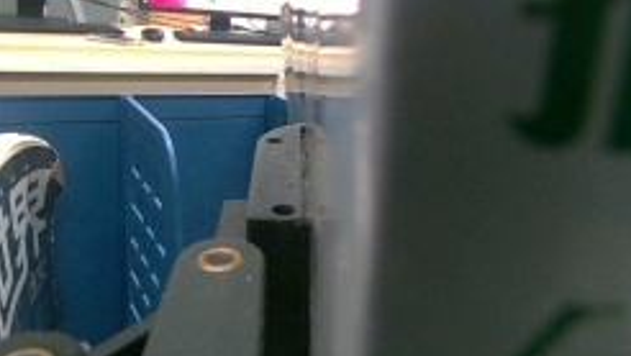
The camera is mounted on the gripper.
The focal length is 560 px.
**The magazine at x=583, y=142 — depth? Tell me briefly.**
The magazine at x=583, y=142 is at a depth of 4.3cm.

**Please compare the surface at x=19, y=88 and the surface at x=216, y=290 and say which is nearer to the camera. Answer in a sentence.**
In the depth comparison of the surface at x=19, y=88 and the surface at x=216, y=290, the closer one is the surface at x=216, y=290.

**How far do you reckon the magazine at x=583, y=142 is from the surface at x=19, y=88? Answer in a sentence.**
The distance of the magazine at x=583, y=142 from the surface at x=19, y=88 is about 144.6cm.

**Please compute the straight-line distance between the surface at x=26, y=172 and the surface at x=216, y=290. Answer in a sentence.**
The surface at x=26, y=172 and the surface at x=216, y=290 sit about 18.4cm from each other.

